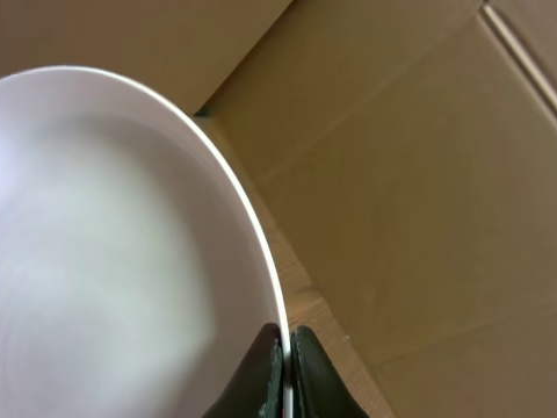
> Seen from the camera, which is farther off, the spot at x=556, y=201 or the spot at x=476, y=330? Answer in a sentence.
The spot at x=476, y=330 is more distant.
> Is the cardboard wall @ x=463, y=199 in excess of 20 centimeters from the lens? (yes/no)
yes
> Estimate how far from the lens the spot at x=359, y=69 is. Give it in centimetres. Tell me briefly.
Roughly 55.4 centimeters from the viewpoint.
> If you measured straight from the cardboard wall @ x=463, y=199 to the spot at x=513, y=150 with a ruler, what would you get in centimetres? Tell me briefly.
Best guess: 8.6 centimeters.
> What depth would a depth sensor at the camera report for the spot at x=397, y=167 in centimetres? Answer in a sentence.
It's about 55.0 centimeters away.
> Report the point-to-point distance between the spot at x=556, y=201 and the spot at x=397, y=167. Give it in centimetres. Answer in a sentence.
They're about 20.0 centimeters apart.
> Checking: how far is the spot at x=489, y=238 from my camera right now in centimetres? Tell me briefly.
About 50.1 centimeters.
